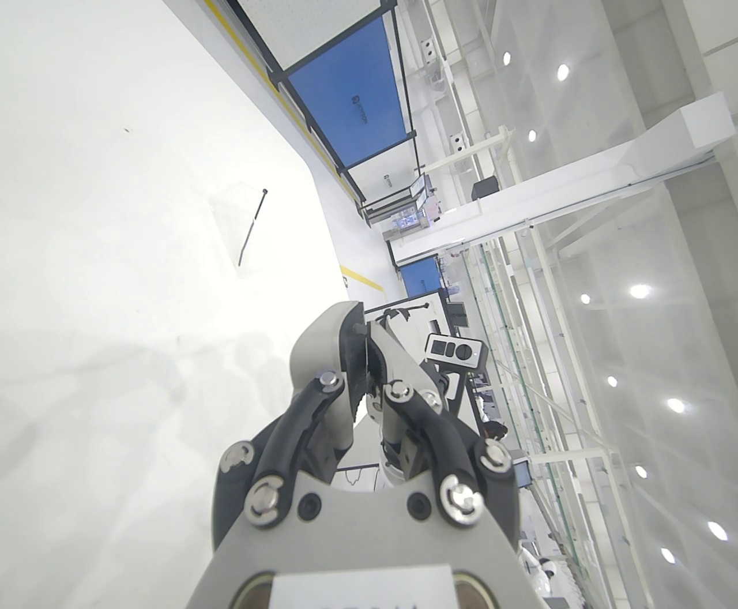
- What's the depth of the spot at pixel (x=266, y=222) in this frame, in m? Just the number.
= 0.37
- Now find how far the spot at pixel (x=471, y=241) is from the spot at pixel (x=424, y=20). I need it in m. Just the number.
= 3.76
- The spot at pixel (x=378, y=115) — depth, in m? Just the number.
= 2.03
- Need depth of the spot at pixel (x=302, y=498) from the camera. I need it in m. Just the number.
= 0.06
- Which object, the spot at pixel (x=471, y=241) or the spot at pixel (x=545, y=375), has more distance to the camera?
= spot at pixel (x=545, y=375)
